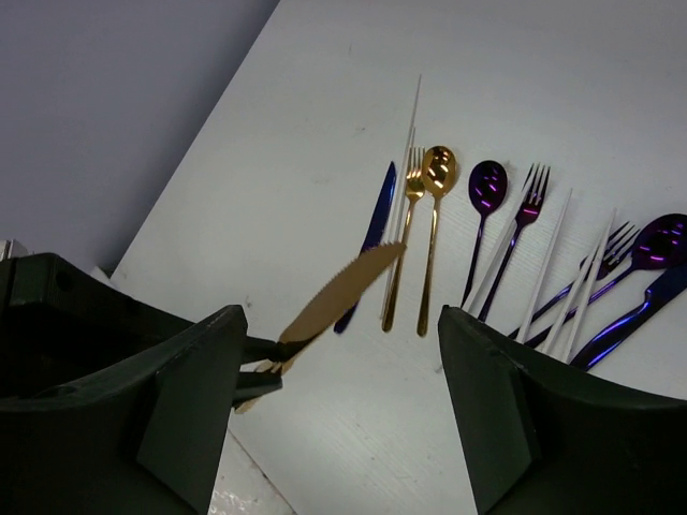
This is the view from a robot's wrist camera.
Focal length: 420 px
Question: Determine the axial distance between the fingertips and the gold fork. (Unit: cm) No need to be exact.
Answer: 31 centimeters

Question: depth of the dark knife at (380, 215)
(Unit: cm) No need to be exact.
Answer: 50 centimeters

Question: Is the target, the purple spoon at (659, 247), left or right of where the fingers are?
Answer: right

